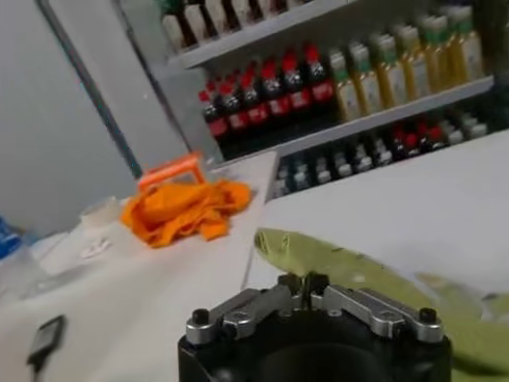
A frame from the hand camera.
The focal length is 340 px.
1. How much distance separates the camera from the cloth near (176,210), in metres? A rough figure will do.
0.66 m or so.
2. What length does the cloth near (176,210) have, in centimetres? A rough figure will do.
25 cm.
